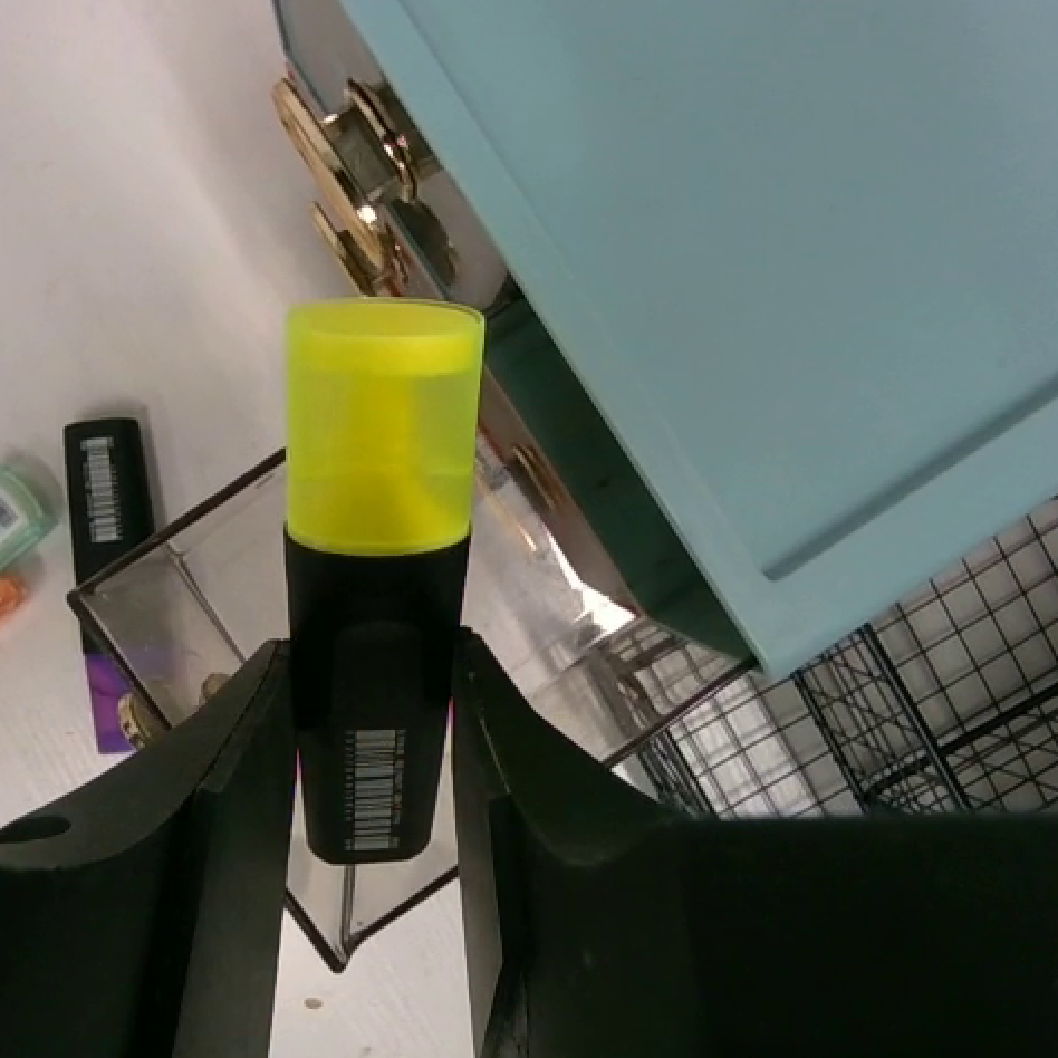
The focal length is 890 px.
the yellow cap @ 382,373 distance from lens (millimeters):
113
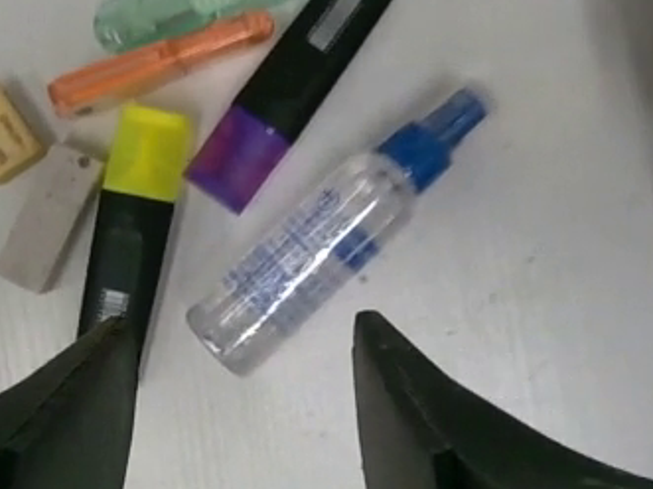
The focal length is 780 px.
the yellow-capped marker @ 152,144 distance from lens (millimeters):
281
